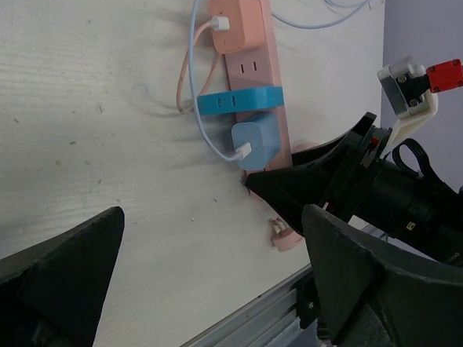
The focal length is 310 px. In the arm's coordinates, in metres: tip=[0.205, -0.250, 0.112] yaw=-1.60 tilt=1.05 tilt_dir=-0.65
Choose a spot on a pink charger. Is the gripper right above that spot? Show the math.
Pink charger: at (237, 21)
Where the gripper would land: (114, 188)
Gap right in the image: about 0.083 m
Gap up in the image: about 0.129 m
Image right, in the arm's axes = (cos(yaw), sin(yaw)) = (cos(-1.60), sin(-1.60)) = (-0.029, -1.000)
Image up, in the arm's axes = (-sin(yaw), cos(yaw)) = (1.000, -0.029)
Move = gap right * image right + gap up * image up = 0.083 * (-0.029, -1.000) + 0.129 * (1.000, -0.029) = (0.127, -0.087) m
Goal = tip + move = (0.205, -0.250) + (0.127, -0.087) = (0.332, -0.337) m
Distance to move = sqrt(0.127^2 + (-0.087)^2) = 0.154 m
Lined up (within 0.02 m)? 0.154 >= 0.02, so no
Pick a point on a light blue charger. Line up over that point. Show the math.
Light blue charger: at (253, 144)
Where the gripper would land: (114, 188)
Gap right in the image: about 0.107 m
Gap up in the image: about 0.031 m
Image right, in the arm's axes = (cos(yaw), sin(yaw)) = (cos(-1.60), sin(-1.60)) = (-0.029, -1.000)
Image up, in the arm's axes = (-sin(yaw), cos(yaw)) = (1.000, -0.029)
Move = gap right * image right + gap up * image up = 0.107 * (-0.029, -1.000) + 0.031 * (1.000, -0.029) = (0.028, -0.108) m
Goal = tip + move = (0.205, -0.250) + (0.028, -0.108) = (0.233, -0.358) m
Distance to move = sqrt(0.028^2 + (-0.108)^2) = 0.112 m
Lined up before moving (within 0.02 m)? 0.112 >= 0.02, so no
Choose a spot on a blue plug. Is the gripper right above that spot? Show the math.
Blue plug: at (241, 100)
Where the gripper would land: (114, 188)
Gap right in the image: about 0.089 m
Gap up in the image: about 0.068 m
Image right, in the arm's axes = (cos(yaw), sin(yaw)) = (cos(-1.60), sin(-1.60)) = (-0.029, -1.000)
Image up, in the arm's axes = (-sin(yaw), cos(yaw)) = (1.000, -0.029)
Move = gap right * image right + gap up * image up = 0.089 * (-0.029, -1.000) + 0.068 * (1.000, -0.029) = (0.065, -0.091) m
Goal = tip + move = (0.205, -0.250) + (0.065, -0.091) = (0.270, -0.341) m
Distance to move = sqrt(0.065^2 + (-0.091)^2) = 0.112 m
Lined up (within 0.02 m)? 0.112 >= 0.02, so no
